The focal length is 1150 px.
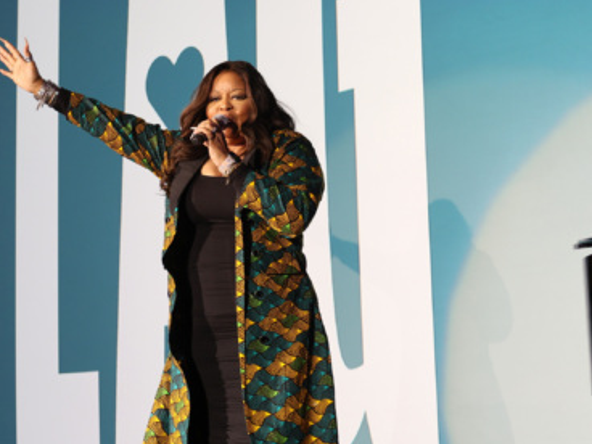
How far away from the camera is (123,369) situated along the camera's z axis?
4.31 metres

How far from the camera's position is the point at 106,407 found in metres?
4.35

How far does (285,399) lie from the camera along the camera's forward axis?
2.23m

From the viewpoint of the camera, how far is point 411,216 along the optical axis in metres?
3.61

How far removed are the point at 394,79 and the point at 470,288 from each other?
0.72m

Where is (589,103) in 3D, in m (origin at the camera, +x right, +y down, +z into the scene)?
(0.83, -0.33, 3.32)

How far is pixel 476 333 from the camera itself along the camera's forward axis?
3449 mm

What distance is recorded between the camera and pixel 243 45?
162 inches

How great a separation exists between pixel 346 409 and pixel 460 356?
436 mm

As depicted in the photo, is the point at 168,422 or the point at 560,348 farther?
the point at 560,348

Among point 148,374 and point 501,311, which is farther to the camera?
point 148,374

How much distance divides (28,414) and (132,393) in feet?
2.16

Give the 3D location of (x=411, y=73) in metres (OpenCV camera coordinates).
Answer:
(0.36, -0.47, 3.67)

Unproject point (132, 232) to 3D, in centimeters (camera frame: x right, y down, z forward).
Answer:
(-63, 4, 438)

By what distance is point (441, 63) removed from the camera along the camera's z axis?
11.9 feet

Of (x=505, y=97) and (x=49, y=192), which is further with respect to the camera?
(x=49, y=192)

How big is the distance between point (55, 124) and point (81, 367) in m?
1.04

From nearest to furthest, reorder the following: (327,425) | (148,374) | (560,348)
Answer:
(327,425) < (560,348) < (148,374)

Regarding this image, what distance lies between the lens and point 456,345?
137 inches

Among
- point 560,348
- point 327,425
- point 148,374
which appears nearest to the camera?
point 327,425

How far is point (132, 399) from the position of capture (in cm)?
426

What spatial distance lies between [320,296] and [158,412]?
1.49 meters

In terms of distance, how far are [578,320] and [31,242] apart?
7.98ft
